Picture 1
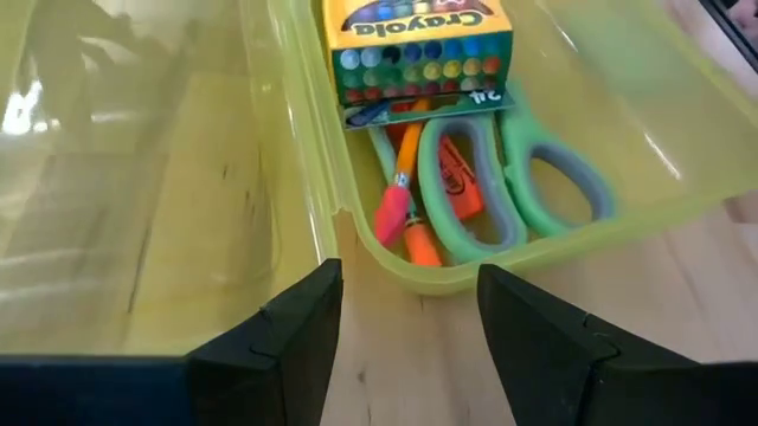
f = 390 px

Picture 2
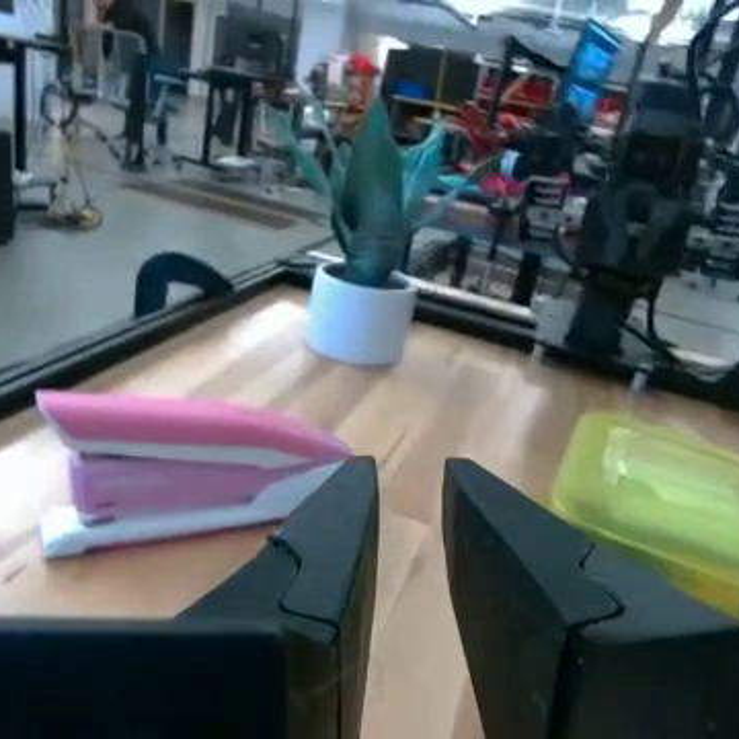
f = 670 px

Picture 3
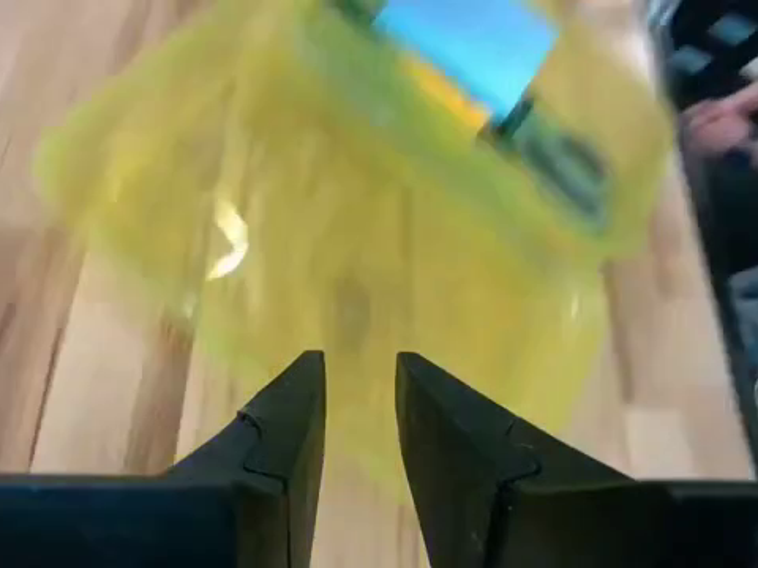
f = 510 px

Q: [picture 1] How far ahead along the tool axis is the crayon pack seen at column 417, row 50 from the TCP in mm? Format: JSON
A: {"estimate_mm": 66}
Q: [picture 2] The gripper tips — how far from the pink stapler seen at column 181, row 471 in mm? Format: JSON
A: {"estimate_mm": 246}
